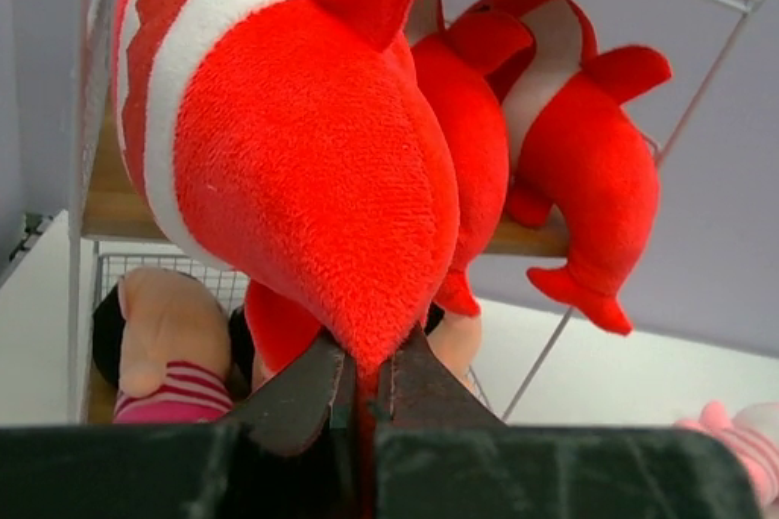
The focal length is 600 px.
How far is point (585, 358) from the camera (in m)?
0.701
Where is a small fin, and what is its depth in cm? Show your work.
Position in the image: (627, 73)
Opposite edges: (617, 49), (639, 94)
Span in the image = √((639 − 617)² + (94 − 49)²) = 50 px
Actual span ≈ 2.8 cm
Distance = focal length × actual span ÷ span in the image = 600 × 2.8 ÷ 50 = 33.6 cm
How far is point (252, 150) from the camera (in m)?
0.124
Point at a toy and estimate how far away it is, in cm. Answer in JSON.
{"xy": [580, 157], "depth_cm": 32.2}
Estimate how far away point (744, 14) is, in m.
0.295
